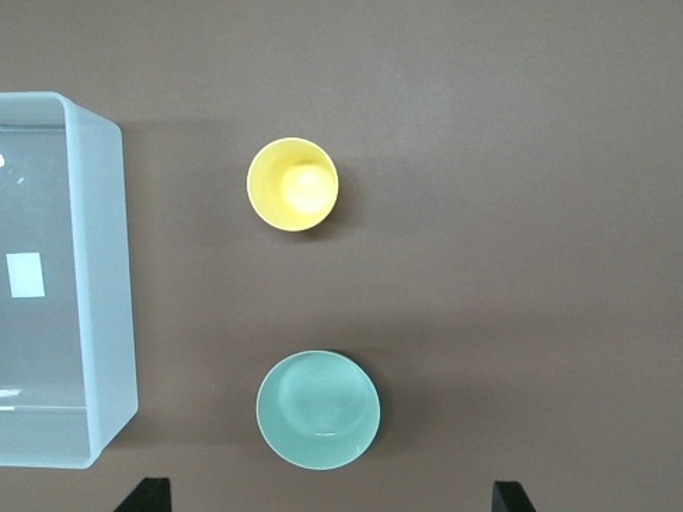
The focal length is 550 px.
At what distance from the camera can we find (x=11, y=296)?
58.2 centimetres

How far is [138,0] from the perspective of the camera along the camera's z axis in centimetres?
54.0

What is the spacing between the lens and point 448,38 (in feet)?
1.691

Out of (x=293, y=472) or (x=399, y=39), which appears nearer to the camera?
(x=399, y=39)

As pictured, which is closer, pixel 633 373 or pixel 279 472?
pixel 633 373

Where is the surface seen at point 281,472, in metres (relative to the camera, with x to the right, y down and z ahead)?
(-0.064, 0.232, 0.574)

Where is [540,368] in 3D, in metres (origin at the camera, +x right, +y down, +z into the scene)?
(0.202, 0.114, 0.536)

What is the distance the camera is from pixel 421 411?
0.553 meters

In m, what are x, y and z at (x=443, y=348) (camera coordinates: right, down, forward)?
(0.104, 0.094, 0.544)

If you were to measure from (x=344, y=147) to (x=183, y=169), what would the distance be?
162 millimetres

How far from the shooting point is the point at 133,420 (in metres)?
0.585

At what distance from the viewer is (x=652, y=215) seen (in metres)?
0.512

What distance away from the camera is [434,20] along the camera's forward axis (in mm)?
515

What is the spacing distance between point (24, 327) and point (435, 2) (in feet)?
1.741

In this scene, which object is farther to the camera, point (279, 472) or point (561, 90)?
point (279, 472)

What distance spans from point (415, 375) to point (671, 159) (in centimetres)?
32.4

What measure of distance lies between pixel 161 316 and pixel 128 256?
0.070m

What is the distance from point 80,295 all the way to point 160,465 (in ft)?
0.748

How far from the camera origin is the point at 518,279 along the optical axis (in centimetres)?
53.0

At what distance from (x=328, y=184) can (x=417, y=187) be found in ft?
0.282

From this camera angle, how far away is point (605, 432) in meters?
0.536
